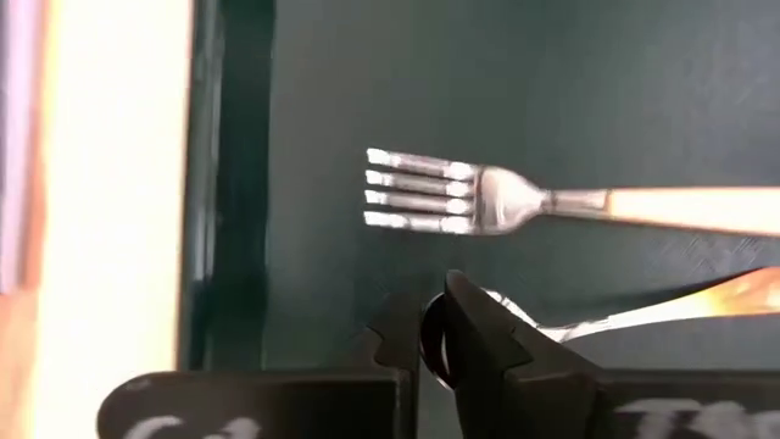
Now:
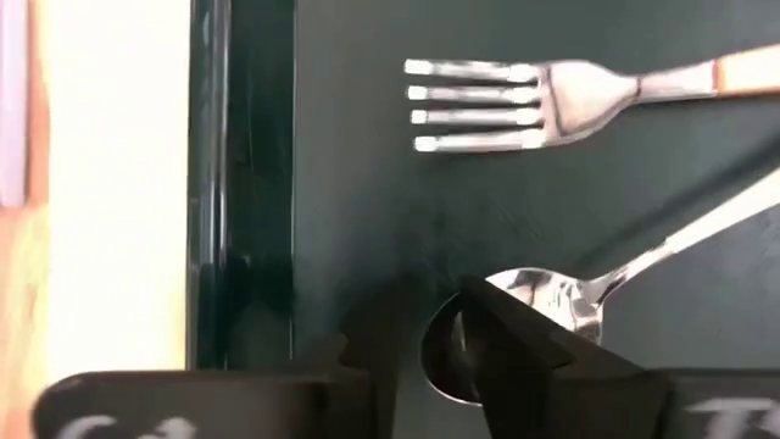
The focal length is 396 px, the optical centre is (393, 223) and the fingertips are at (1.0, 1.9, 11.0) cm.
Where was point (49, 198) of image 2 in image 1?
[41, 281]
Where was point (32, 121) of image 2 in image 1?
[29, 222]
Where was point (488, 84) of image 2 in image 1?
[431, 177]
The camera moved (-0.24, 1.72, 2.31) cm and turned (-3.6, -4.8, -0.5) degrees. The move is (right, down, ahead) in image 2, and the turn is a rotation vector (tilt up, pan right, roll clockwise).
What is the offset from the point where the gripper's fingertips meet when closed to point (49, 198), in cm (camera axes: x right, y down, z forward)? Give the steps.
In image 1: (41, 281)
Lens distortion: small
With the camera's turn undone = (41, 281) rotated by (3.6, 4.8, 0.5) degrees = (98, 250)
Parallax in y = 250 − 198 = 52 px
Pixels from centre = 250 − 223 = 27 px
Depth = (focal length × move down − pixels from centre × move ahead) ÷ parallax = (396 × 1.72 − 27 × 2.31) ÷ 52 = (681.12 − 62.37) ÷ 52 = 618.75 ÷ 52 = 11.9 cm
Right of the camera ≈ -10.5 cm
Down from the camera ≈ -0.8 cm
From the fingertips = (right, down, depth) − fingertips = (-10.5, -0.8, 11.9) − (1.0, 1.9, 11.0) = (-11.5, -2.7, 0.9) cm
Would closing now pinch that exact spot? no
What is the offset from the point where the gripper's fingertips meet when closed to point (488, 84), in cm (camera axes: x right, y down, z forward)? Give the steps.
In image 1: (431, 177)
Lens distortion: small
With the camera's turn undone = (431, 177) rotated by (3.6, 4.8, 0.5) degrees = (466, 151)
Parallax in y = 151 − 84 = 67 px
Pixels from centre = 151 − 223 = -72 px
Depth = (focal length × move down − pixels from centre × move ahead) ÷ parallax = (396 × 1.72 − (-72) × 2.31) ÷ 67 = (681.12 − (-166.32)) ÷ 67 = 847.44 ÷ 67 = 12.6 cm
Right of the camera = (x − centre x) × depth ÷ focal length = (488 − 393) × 12.6 ÷ 396 = 3.0 cm
Down from the camera = (y − centre y) × depth ÷ focal length = (84 − 223) × 12.6 ÷ 396 = -4.4 cm
From the fingertips = (right, down, depth) − fingertips = (3.0, -4.4, 12.6) − (1.0, 1.9, 11.0) = (2.0, -6.3, 1.6) cm
Would closing now pinch that exact spot? no
